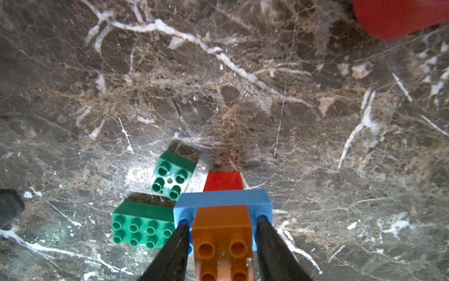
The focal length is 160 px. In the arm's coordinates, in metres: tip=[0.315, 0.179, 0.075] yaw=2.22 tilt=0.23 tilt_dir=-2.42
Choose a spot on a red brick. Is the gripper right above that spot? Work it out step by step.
Red brick: pixel (223, 181)
Going straight down, the gripper lands at: (224, 229)
Offset right in the image ≈ -0.003 m
Offset up in the image ≈ 0.003 m
Image right, in the arm's axes = (cos(yaw), sin(yaw)) = (cos(2.22), sin(2.22)) = (-0.605, 0.797)
Image up, in the arm's axes = (-sin(yaw), cos(yaw)) = (-0.797, -0.605)
Move = offset right · image right + offset up · image up = -0.003 · (-0.605, 0.797) + 0.003 · (-0.797, -0.605) = (-0.001, -0.004) m
New position = tip + move = (0.315, 0.179) + (-0.001, -0.004) = (0.314, 0.175) m
Length of the move = √((-0.001)² + (-0.004)²) = 0.004 m
Lined up (within 0.02 m)? 0.004 < 0.02, so yes
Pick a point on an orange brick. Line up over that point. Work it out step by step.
Orange brick: pixel (222, 226)
Going straight down, the gripper lands at: (224, 229)
Offset right in the image ≈ -0.001 m
Offset up in the image ≈ 0.010 m
Image right, in the arm's axes = (cos(yaw), sin(yaw)) = (cos(2.22), sin(2.22)) = (-0.605, 0.797)
Image up, in the arm's axes = (-sin(yaw), cos(yaw)) = (-0.797, -0.605)
Move = offset right · image right + offset up · image up = -0.001 · (-0.605, 0.797) + 0.010 · (-0.797, -0.605) = (-0.007, -0.007) m
New position = tip + move = (0.315, 0.179) + (-0.007, -0.007) = (0.308, 0.172) m
Length of the move = √((-0.007)² + (-0.007)²) = 0.010 m
Lined up before moving (within 0.02 m)? 0.010 < 0.02, so yes
